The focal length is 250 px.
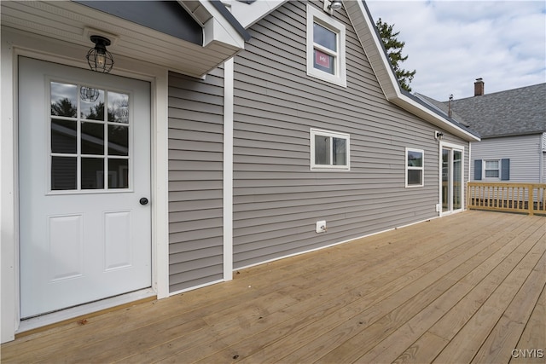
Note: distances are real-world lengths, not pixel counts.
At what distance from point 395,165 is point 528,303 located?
377 cm

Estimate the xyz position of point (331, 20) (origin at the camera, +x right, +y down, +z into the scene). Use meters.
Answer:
(1.00, -2.76, 4.29)

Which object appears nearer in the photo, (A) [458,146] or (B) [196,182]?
(B) [196,182]

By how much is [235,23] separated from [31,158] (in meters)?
1.90

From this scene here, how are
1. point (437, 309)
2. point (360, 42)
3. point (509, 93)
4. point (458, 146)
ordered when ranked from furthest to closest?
point (509, 93)
point (458, 146)
point (360, 42)
point (437, 309)

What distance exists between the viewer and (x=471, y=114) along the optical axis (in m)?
14.4

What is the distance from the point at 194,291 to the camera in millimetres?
2584

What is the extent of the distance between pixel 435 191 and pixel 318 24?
557 centimetres

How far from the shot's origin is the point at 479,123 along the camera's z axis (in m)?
13.5

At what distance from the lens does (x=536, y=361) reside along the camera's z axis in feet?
5.24

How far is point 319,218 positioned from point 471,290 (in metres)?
2.04

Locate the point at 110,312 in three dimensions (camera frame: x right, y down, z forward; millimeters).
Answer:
(-1382, 1110, 2133)

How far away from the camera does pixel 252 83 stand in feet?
10.6

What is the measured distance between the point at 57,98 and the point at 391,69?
5357mm

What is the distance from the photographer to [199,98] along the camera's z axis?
8.68ft

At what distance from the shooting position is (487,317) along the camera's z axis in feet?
6.86

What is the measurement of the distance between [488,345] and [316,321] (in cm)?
118

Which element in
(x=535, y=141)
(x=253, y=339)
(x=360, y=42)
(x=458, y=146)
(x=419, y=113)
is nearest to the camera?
(x=253, y=339)

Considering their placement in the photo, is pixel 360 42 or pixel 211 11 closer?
pixel 211 11

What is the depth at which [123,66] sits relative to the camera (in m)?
2.19

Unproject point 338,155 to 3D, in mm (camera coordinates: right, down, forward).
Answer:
(1142, -463, 4391)

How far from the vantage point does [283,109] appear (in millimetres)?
3586

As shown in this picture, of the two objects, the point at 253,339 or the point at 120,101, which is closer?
the point at 253,339
